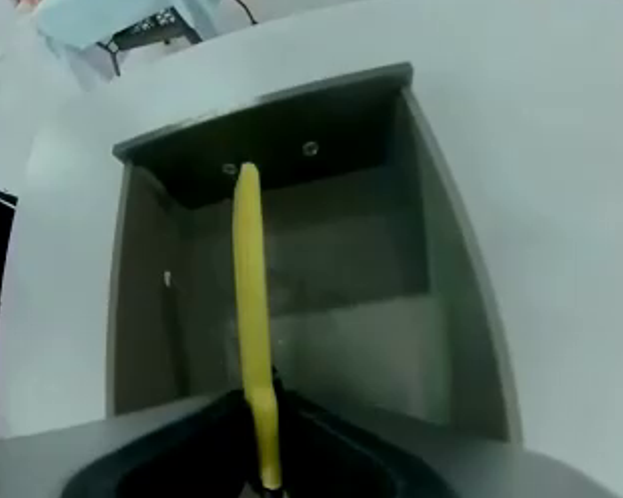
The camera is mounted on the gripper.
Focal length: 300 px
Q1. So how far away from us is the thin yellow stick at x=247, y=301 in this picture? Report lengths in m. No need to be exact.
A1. approximately 0.09m

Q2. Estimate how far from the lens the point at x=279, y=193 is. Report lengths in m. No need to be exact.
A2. approximately 0.14m

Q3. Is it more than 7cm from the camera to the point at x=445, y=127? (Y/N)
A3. Y

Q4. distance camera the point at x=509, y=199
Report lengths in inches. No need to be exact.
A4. approximately 5in

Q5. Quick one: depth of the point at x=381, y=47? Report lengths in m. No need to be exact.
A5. approximately 0.17m

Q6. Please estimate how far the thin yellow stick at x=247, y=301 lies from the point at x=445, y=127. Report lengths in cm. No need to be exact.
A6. approximately 13cm

